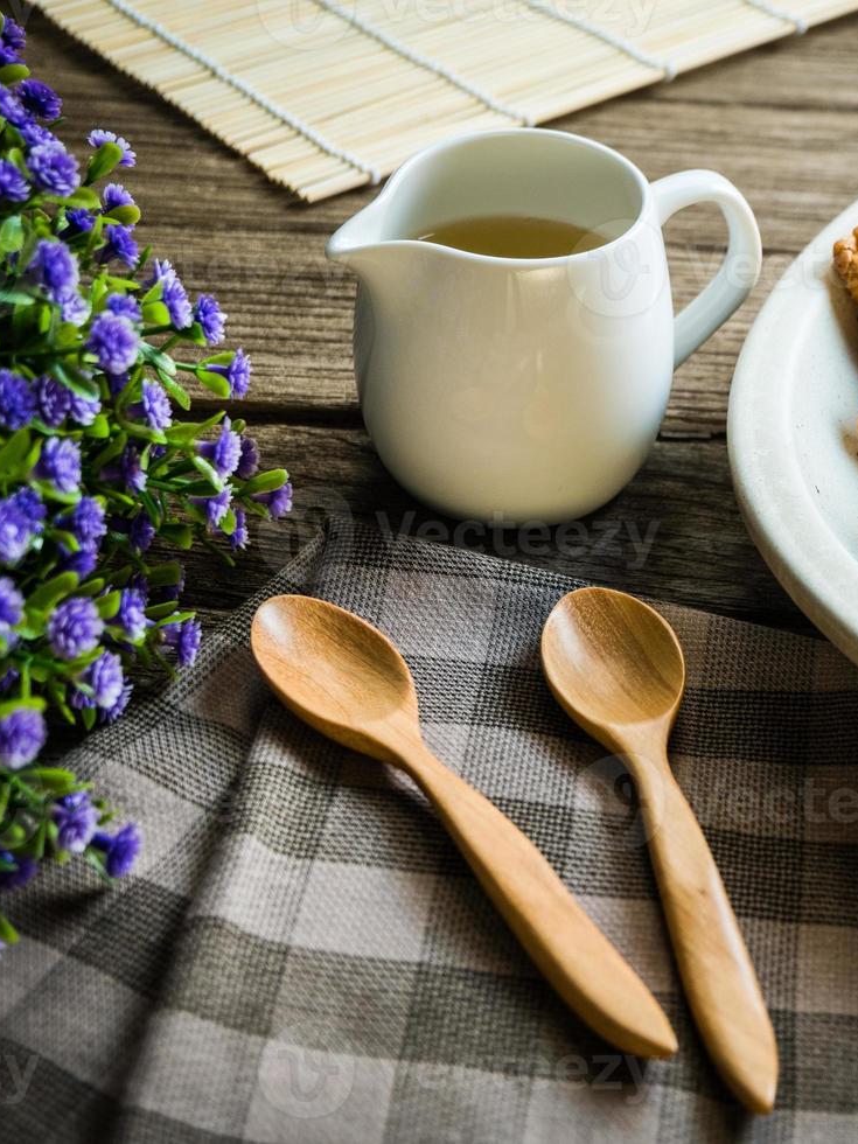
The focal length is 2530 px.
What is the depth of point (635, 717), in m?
0.510
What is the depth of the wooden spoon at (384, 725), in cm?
50.3
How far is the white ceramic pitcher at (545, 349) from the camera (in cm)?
55.6
